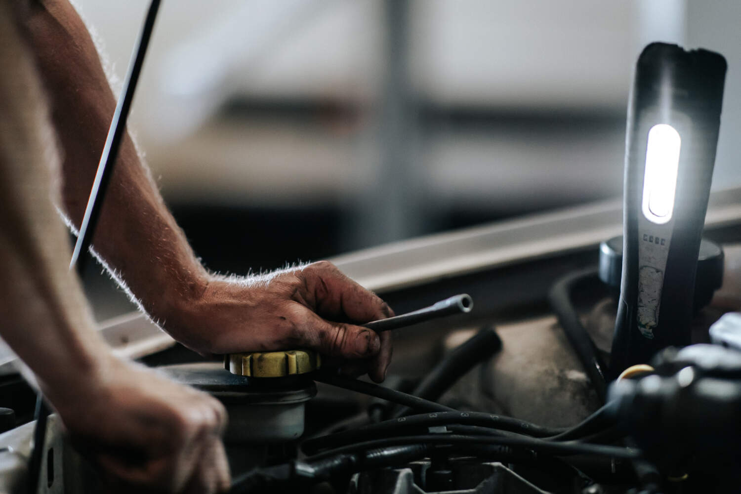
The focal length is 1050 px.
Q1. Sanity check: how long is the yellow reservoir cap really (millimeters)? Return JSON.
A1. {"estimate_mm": 58}

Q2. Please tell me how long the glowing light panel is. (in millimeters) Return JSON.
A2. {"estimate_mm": 58}

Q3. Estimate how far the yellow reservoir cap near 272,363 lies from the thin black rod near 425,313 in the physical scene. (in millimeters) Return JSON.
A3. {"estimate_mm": 95}

